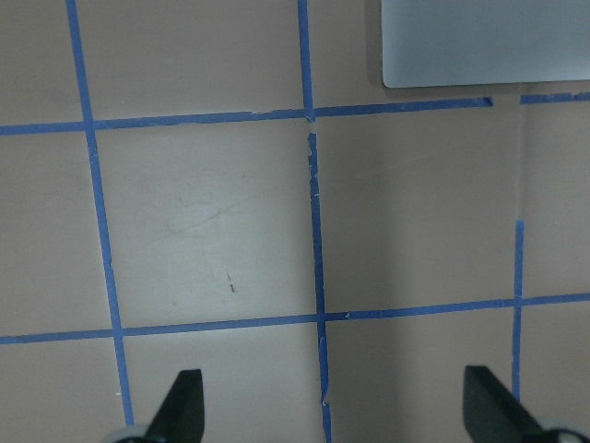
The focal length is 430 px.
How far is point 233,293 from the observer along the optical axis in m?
0.504

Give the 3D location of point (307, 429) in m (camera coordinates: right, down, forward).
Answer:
(0.013, 0.260, 0.538)

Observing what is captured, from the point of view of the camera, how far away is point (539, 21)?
1.500ft

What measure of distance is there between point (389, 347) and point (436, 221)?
0.164m

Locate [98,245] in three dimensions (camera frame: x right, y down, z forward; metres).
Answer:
(-0.227, 0.026, 0.487)

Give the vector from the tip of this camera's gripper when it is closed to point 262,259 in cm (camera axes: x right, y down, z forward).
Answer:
(-5.3, -1.5, 33.8)

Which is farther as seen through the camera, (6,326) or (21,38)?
(6,326)

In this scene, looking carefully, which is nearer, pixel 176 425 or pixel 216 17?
pixel 176 425

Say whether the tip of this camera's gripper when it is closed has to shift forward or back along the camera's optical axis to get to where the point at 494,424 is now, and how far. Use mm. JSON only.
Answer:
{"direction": "back", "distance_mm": 39}

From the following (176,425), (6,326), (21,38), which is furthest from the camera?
(6,326)

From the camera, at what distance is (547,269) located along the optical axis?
1.689ft

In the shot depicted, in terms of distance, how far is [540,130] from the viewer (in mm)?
485

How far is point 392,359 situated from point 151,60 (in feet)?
1.450

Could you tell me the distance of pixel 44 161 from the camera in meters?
0.469

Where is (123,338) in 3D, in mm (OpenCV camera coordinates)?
(-207, 136, 507)

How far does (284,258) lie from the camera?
49.9cm

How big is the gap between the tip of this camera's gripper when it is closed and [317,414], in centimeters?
41.7

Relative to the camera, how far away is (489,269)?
1.679 ft

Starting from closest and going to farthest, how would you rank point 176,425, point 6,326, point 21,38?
point 176,425, point 21,38, point 6,326

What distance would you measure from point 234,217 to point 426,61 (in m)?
0.270

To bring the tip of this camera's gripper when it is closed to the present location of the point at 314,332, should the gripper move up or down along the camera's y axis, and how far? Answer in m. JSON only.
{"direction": "down", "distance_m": 0.075}

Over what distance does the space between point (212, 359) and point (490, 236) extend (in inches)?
14.29

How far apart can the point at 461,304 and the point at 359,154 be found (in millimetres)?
220

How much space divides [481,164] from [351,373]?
293mm

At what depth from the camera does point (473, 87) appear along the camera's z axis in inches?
18.64

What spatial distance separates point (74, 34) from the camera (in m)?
0.448

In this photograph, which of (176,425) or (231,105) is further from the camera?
(231,105)
